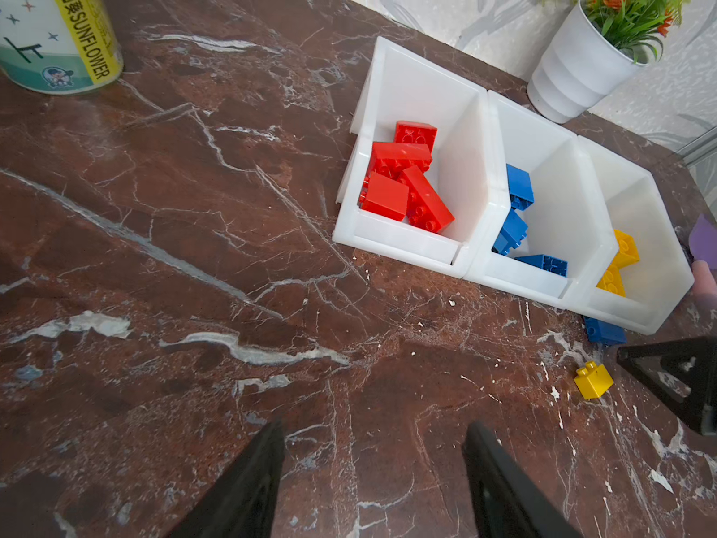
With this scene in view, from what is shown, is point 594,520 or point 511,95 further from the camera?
point 511,95

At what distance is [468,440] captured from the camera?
0.299ft

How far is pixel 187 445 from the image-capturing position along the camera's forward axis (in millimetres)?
187

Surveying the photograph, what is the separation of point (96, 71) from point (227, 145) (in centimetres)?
10.4

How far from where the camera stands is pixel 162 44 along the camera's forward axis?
0.30 metres

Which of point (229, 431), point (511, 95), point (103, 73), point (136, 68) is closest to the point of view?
point (229, 431)

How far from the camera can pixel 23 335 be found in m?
0.18

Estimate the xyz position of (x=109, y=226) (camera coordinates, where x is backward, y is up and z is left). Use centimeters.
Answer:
(-22.1, 2.8, 17.4)

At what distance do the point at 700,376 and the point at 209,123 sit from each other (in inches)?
17.25

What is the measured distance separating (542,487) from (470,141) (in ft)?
0.95

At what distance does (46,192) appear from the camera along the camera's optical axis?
218 millimetres

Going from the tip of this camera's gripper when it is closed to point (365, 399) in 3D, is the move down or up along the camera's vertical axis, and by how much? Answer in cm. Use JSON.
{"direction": "down", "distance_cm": 4.1}

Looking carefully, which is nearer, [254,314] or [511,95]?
[254,314]

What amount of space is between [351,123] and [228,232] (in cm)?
18.2

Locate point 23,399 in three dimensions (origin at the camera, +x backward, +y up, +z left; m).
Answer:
(-0.174, -0.066, 0.182)

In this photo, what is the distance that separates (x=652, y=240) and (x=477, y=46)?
1.303 ft

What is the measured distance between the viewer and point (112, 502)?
16.8cm

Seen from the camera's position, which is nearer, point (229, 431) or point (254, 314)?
point (229, 431)

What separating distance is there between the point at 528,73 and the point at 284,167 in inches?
19.96

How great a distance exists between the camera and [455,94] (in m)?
0.30

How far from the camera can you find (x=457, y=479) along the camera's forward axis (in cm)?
22.4

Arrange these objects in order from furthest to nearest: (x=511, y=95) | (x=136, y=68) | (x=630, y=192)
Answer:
(x=511, y=95) → (x=630, y=192) → (x=136, y=68)

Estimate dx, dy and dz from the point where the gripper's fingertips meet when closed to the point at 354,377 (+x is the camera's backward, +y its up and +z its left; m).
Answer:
(-0.137, -0.027, 0.006)

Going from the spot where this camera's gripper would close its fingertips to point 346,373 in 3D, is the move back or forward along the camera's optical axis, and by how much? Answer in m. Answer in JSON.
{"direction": "forward", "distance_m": 0.136}

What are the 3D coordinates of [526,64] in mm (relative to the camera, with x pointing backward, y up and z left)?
(-525, 342, -303)

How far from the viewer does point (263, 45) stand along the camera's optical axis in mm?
342

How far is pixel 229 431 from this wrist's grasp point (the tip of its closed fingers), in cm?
14.0
